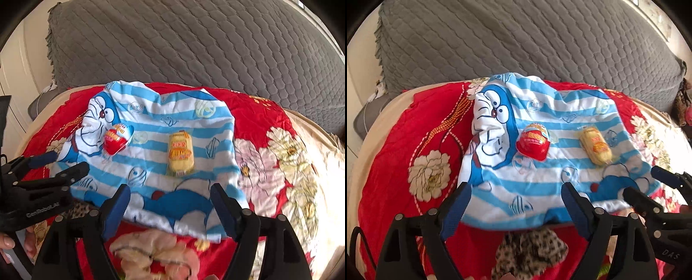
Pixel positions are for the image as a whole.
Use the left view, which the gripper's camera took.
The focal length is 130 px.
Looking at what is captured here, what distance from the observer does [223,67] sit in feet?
1.261

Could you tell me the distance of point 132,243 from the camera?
0.106 m

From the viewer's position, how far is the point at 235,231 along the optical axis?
0.062 m

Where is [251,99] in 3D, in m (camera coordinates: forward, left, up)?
(0.337, -0.252, 0.161)

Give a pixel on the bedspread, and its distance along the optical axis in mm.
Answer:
(269, 151), 223 mm

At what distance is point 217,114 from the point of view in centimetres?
22.4

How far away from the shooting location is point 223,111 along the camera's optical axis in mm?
220

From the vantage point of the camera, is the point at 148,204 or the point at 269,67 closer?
the point at 148,204

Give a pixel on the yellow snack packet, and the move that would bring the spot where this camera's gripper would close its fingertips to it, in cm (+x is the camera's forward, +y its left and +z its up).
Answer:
(181, 152), offset (7.7, -1.3, 3.4)

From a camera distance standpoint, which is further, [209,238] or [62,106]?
[62,106]

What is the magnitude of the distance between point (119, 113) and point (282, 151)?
1.233 feet

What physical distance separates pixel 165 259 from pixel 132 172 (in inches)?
5.83

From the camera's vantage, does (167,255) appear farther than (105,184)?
No

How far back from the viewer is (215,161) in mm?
199

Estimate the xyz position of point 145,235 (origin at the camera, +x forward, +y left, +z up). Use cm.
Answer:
(11.5, 2.7, -8.9)

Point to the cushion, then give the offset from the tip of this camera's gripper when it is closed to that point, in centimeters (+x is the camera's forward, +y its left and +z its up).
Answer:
(194,42), offset (21.1, -7.7, 40.7)

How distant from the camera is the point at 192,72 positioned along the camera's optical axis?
416 millimetres

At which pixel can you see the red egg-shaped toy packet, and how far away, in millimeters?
(116, 141), 215 millimeters

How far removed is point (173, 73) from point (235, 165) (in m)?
0.414

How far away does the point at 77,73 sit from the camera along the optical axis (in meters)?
0.431

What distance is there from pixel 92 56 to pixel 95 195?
57.0 centimetres
